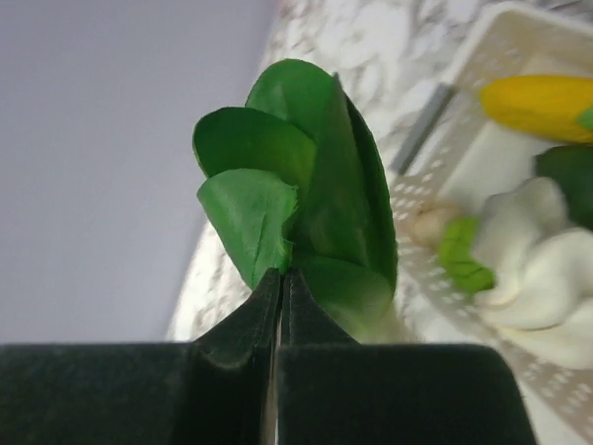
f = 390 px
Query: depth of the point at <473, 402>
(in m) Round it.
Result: around 0.03 m
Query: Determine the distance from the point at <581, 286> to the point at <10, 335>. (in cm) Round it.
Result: around 76 cm
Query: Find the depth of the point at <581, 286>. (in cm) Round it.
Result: around 23 cm
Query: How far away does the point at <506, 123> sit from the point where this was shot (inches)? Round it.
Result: around 12 in
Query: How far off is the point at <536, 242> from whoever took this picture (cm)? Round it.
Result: around 25 cm
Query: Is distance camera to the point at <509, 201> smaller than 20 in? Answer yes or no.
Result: yes
